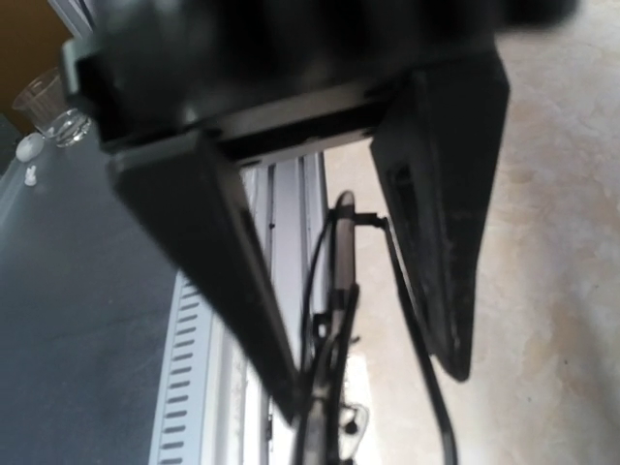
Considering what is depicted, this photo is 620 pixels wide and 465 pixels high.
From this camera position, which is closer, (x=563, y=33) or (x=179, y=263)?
(x=179, y=263)

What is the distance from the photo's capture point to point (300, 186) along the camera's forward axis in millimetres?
410

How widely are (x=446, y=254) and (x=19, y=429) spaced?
1.293ft

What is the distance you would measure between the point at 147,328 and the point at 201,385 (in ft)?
0.266

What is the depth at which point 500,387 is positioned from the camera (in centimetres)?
24.3

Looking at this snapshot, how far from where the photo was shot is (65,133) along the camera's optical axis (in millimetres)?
696

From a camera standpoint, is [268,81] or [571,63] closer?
[268,81]

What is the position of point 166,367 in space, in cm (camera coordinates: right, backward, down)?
(-9.9, -34.0, 9.6)

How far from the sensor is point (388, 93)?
0.112m

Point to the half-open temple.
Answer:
[417,320]

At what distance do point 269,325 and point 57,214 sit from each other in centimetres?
53.6

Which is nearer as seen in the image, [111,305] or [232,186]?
[232,186]

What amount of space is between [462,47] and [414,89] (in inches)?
0.52

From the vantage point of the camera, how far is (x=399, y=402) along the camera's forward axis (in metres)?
0.261

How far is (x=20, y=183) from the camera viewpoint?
676 millimetres

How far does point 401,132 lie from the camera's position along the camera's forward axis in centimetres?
11.9

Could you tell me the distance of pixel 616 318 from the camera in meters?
0.238

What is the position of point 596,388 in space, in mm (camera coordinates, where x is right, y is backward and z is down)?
(146, -221, 78)
